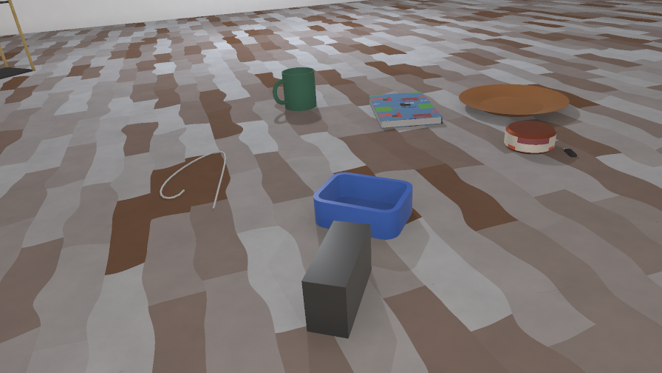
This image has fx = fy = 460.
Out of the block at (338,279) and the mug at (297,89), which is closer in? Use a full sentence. From the camera's viewpoint, the closer of the block at (338,279) and the mug at (297,89) is the block.
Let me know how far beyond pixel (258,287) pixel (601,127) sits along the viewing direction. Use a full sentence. Relative to the camera, pixel (601,127) is deeper than pixel (258,287) by 14.7 in.
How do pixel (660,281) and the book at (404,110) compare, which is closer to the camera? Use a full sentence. Comparing how far pixel (660,281) and the book at (404,110) are from the camera, the nearer is pixel (660,281).
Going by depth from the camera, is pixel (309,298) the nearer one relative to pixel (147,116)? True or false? true
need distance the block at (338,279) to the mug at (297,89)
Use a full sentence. Taking depth into account, the block at (338,279) and the mug at (297,89) are 28.4 in apart.
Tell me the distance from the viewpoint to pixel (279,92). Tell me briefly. The range from the camera to pixel (279,92) is 49.7 in.
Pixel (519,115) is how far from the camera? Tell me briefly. The z-distance from the camera to pixel (519,115) is 37.9 in.
